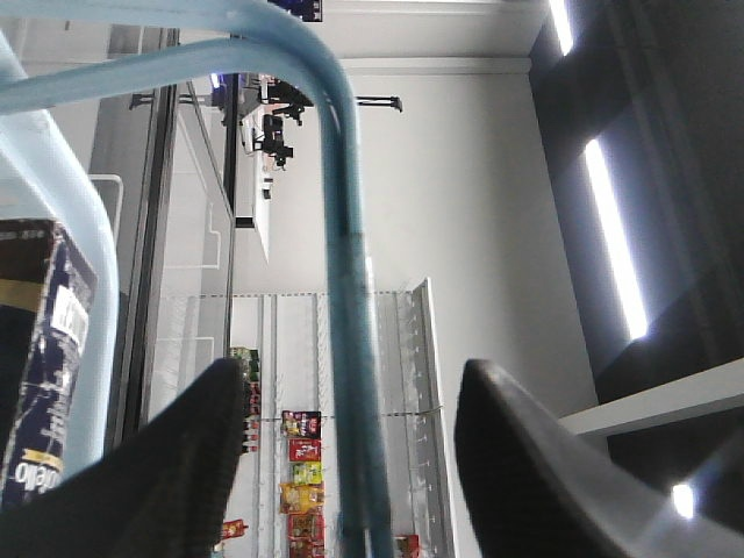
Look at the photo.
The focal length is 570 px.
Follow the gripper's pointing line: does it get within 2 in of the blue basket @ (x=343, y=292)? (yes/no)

yes

